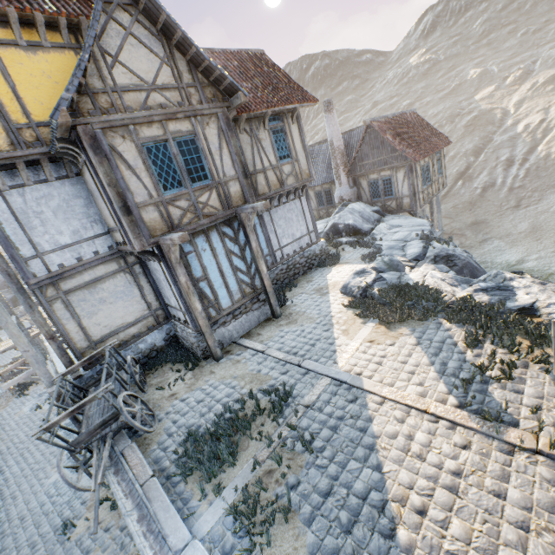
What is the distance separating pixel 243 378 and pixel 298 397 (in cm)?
187

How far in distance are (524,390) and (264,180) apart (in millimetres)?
9779

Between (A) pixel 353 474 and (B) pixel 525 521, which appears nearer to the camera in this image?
(B) pixel 525 521

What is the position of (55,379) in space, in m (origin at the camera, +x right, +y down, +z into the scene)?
(-5.87, 2.70, 7.36)

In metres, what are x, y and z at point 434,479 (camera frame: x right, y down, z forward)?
(2.33, 2.99, 4.11)

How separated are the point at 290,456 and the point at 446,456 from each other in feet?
8.45

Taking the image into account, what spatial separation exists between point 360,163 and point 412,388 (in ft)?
54.4

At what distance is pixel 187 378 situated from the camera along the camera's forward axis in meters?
8.33

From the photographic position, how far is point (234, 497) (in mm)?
4723

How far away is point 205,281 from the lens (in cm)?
876

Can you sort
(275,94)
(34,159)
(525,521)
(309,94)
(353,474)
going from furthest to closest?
(309,94) → (275,94) → (34,159) → (353,474) → (525,521)

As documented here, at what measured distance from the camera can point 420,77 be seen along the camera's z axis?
72438 mm

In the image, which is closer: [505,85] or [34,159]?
[34,159]

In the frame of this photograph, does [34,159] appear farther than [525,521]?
Yes

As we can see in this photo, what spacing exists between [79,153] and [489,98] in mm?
67357

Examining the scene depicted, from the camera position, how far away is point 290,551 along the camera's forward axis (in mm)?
3840

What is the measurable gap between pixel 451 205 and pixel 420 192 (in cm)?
2406

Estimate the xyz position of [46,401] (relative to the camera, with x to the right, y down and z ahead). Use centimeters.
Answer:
(-1343, 718, 1612)

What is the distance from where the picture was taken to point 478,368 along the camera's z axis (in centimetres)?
548

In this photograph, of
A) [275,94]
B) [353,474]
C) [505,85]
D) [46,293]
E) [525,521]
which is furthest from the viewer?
[505,85]

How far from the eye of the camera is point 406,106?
64188 mm

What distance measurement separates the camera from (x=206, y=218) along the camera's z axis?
839 centimetres

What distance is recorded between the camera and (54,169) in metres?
7.81
